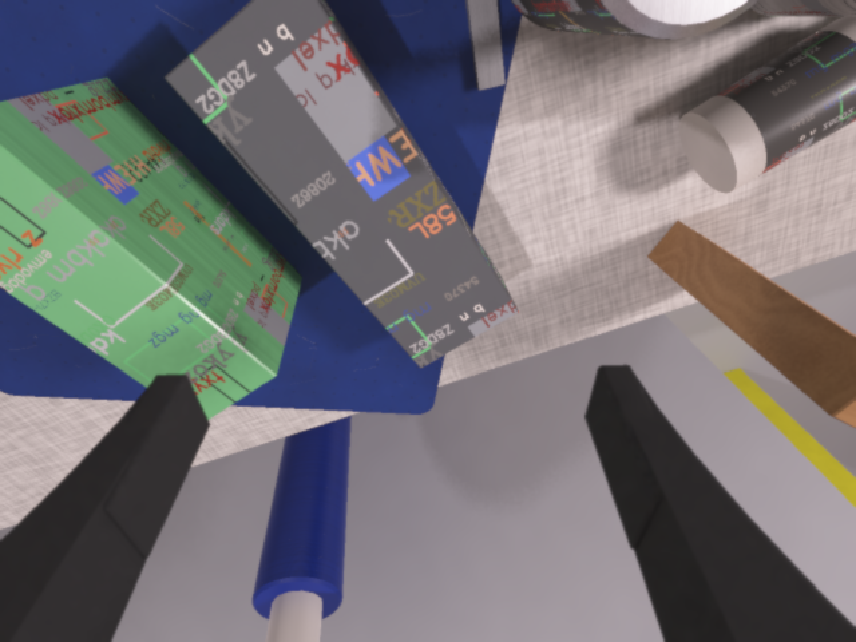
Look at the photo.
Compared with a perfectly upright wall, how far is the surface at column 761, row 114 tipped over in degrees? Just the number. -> 52
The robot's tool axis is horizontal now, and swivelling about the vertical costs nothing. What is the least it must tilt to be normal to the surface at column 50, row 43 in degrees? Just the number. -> 90
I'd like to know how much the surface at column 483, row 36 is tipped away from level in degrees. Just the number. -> 0
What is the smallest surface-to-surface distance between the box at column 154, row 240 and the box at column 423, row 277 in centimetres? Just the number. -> 3.6
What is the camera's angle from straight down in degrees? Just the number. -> 34
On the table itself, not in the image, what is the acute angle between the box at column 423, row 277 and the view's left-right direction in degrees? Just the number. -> 57
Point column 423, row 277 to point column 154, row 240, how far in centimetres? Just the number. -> 12.6
